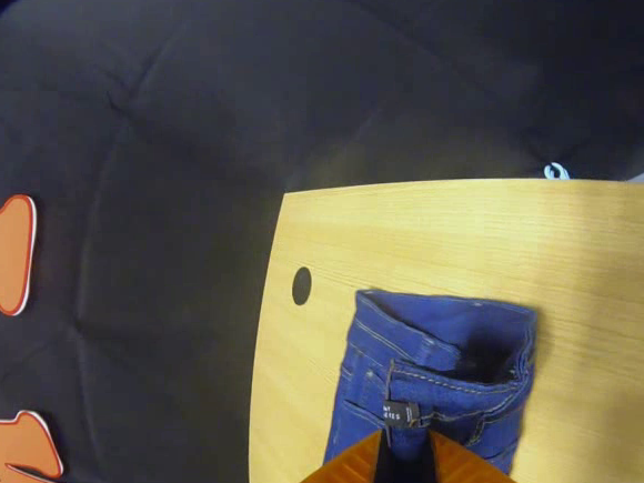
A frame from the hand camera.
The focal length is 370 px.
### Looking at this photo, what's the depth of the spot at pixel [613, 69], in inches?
16.8in.

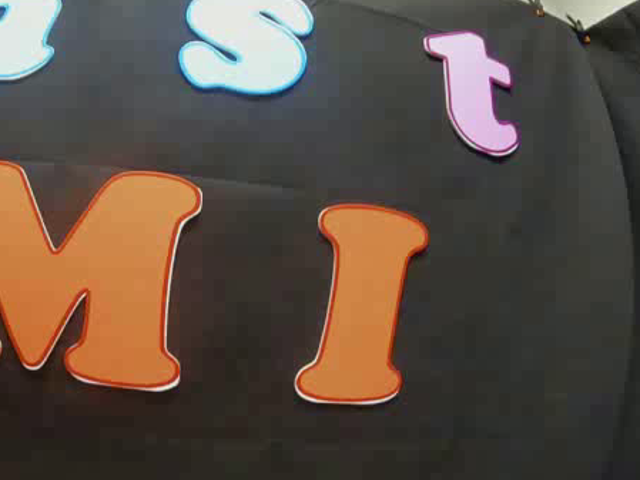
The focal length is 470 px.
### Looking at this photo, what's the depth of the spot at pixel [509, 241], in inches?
30.9in.

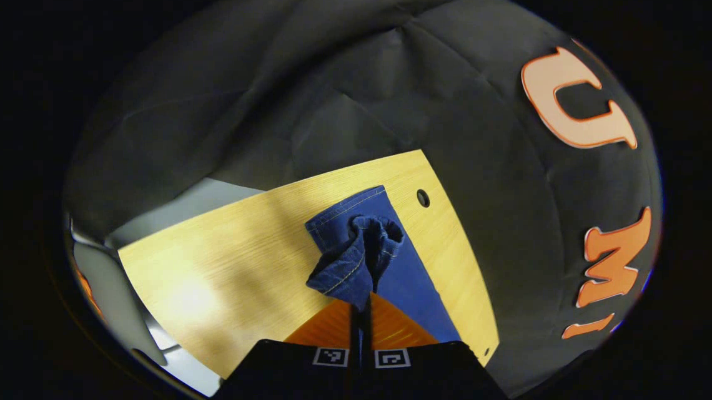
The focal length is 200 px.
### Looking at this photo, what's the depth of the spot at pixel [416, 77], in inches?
20.4in.

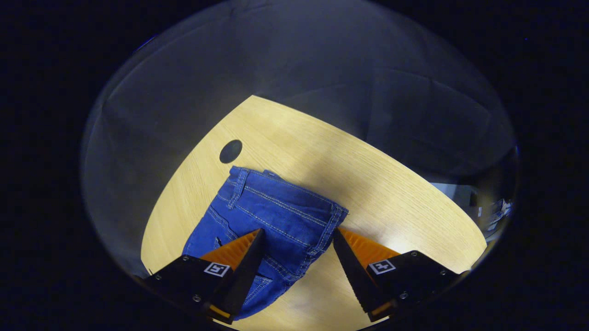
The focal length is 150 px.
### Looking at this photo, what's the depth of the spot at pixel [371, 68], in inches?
11.5in.

